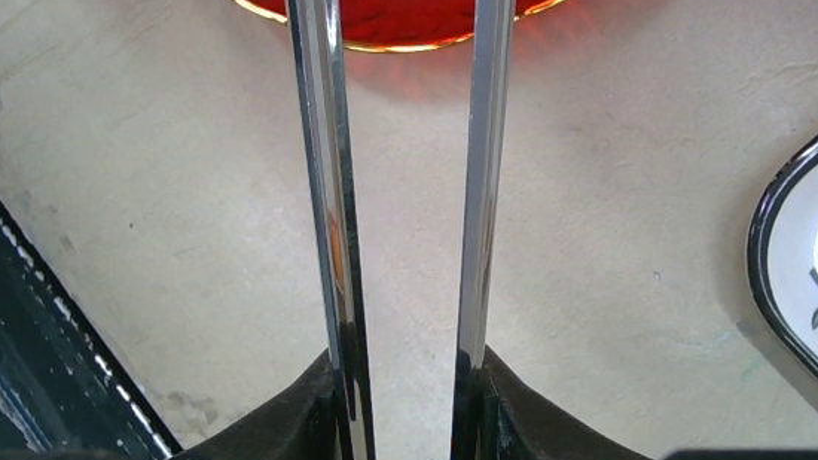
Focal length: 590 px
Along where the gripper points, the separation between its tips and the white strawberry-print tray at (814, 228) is 0.06 m.
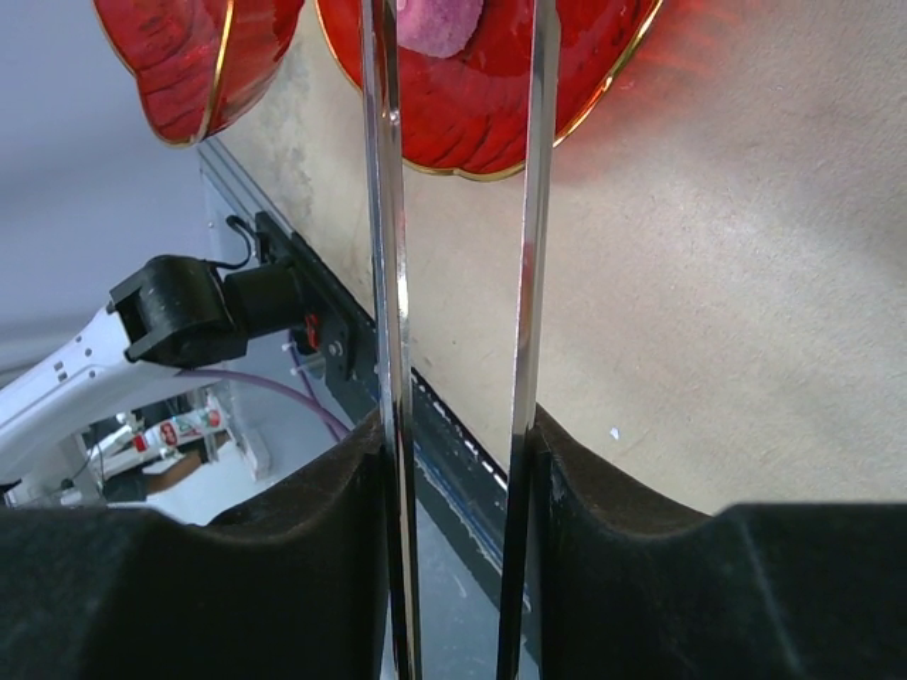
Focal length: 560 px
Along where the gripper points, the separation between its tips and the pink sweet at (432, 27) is 0.18 m.
